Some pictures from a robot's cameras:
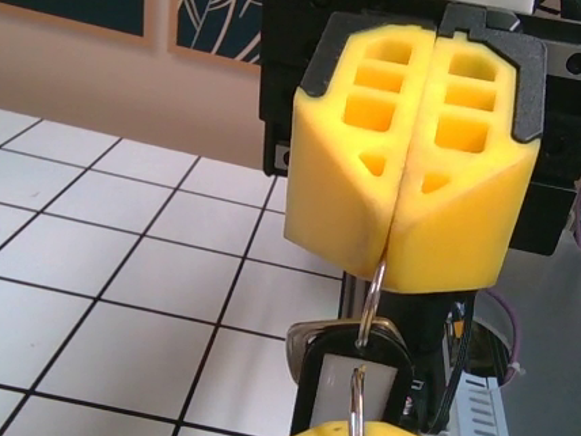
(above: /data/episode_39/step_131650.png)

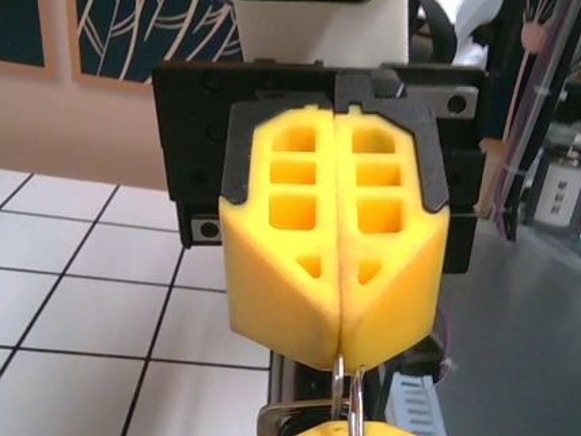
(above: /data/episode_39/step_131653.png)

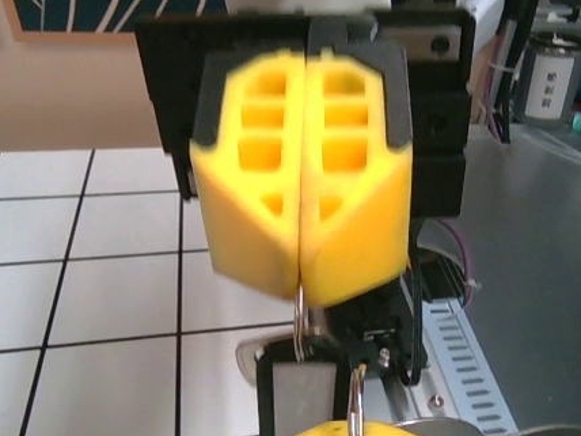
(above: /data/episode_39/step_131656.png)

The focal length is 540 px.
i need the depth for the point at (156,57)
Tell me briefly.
0.163 m.

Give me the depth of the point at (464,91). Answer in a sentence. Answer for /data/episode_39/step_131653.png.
That's 0.164 m.

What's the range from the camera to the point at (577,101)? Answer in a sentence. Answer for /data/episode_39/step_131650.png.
The depth is 0.150 m.

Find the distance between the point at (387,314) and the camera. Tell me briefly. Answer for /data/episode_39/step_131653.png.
Somewhere near 0.105 m.

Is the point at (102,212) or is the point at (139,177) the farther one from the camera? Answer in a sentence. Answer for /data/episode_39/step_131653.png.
The point at (139,177) sits farther back.

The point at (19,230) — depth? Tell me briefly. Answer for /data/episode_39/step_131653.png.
Somewhere near 0.577 m.

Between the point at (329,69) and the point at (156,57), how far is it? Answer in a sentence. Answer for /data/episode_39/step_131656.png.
That's roughly 0.056 m.

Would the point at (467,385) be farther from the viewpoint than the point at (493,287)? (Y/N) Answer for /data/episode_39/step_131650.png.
N.

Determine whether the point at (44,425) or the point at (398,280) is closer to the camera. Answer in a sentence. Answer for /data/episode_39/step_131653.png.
That's the point at (398,280).

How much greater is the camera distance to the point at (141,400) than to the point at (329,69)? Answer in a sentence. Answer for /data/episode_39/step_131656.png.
The point at (141,400) is farther by 0.248 m.

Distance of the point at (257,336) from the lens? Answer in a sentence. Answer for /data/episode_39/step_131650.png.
Its depth is about 0.440 m.

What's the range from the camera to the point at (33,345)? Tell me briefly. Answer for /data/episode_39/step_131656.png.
0.423 m.

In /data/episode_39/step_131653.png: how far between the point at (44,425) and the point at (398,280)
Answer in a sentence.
It's about 0.356 m.

